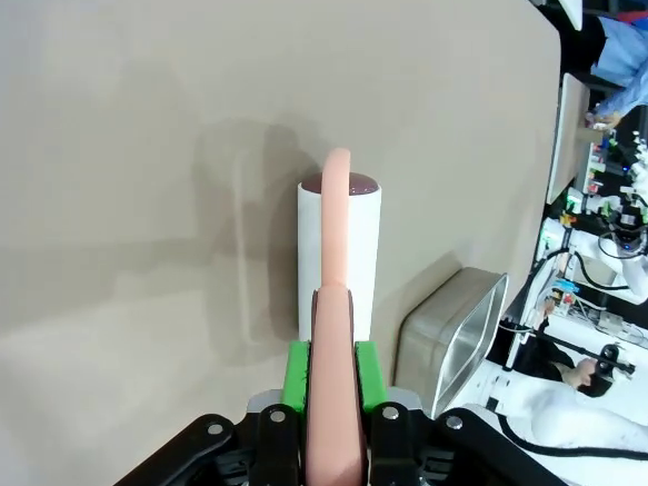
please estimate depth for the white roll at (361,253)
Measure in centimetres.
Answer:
19.4 centimetres.
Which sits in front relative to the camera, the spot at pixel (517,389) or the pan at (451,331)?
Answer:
The pan at (451,331).
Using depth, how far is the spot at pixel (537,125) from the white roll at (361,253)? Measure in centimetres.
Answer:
59.0 centimetres.
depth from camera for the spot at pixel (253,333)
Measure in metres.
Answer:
0.222 metres.
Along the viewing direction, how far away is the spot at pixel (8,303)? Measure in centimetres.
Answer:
11.4 centimetres.
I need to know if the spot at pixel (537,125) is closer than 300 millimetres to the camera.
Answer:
No.
